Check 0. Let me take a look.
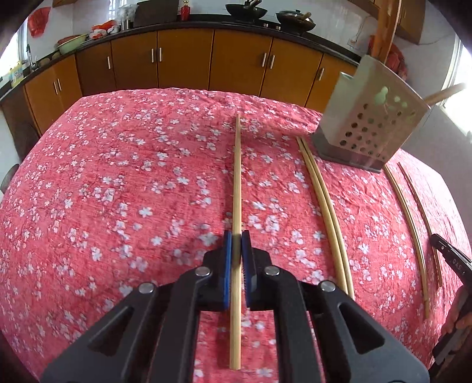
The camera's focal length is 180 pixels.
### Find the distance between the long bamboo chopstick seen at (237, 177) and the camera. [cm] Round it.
16 cm

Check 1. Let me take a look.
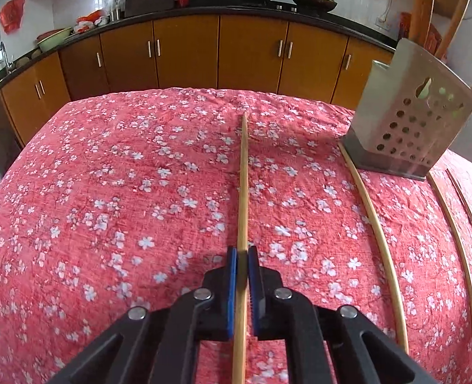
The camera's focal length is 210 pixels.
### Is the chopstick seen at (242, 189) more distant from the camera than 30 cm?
no

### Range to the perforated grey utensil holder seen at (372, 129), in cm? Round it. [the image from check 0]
16 cm

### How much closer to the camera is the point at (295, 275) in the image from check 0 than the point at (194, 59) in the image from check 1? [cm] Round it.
93 cm

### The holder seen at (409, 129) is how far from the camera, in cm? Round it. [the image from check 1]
15 cm

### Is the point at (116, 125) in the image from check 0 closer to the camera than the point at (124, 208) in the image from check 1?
no

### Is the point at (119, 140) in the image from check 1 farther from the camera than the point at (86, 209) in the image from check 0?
yes

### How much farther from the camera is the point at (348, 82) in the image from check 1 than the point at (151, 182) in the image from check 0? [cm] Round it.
96 cm

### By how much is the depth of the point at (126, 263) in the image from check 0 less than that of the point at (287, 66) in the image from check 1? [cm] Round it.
98 cm

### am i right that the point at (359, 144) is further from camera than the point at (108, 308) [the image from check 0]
yes

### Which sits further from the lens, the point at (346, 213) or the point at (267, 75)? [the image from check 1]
the point at (267, 75)

